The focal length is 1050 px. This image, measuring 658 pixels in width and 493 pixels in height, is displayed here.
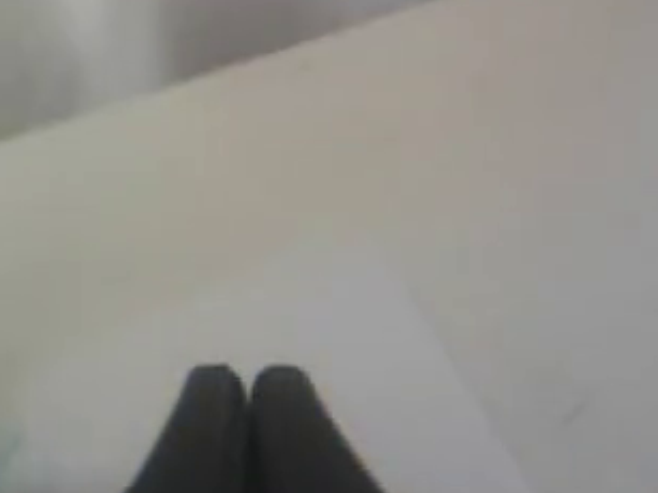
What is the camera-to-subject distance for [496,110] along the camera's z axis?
60.3cm

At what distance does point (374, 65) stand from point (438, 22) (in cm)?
5.3

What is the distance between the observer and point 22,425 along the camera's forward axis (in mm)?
549

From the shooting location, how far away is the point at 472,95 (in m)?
0.622

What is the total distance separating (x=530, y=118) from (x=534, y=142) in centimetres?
2.3

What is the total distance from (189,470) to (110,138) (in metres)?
0.684

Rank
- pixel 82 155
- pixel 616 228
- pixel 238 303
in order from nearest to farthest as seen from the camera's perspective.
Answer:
pixel 616 228 < pixel 238 303 < pixel 82 155

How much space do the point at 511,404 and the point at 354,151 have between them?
223 mm

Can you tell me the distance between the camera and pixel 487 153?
0.575 meters

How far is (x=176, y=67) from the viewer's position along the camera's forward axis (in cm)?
85.2

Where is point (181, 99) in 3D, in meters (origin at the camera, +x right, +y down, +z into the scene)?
(-0.107, -0.107, 0.758)

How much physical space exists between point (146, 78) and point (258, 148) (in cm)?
23.6

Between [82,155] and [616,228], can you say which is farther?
[82,155]

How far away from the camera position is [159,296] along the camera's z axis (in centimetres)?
58.9

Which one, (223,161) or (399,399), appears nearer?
(399,399)

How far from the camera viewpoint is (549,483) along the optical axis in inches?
16.24

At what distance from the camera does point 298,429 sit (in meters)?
0.101

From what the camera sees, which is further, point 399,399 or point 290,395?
point 399,399

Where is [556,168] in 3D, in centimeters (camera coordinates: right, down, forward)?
(11.4, -4.0, 54.5)

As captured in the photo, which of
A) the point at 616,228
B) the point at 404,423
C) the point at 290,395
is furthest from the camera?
the point at 616,228

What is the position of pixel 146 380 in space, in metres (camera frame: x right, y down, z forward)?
(-0.093, 0.068, 0.540)

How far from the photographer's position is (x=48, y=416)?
547 mm

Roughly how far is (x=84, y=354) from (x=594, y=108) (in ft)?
0.997
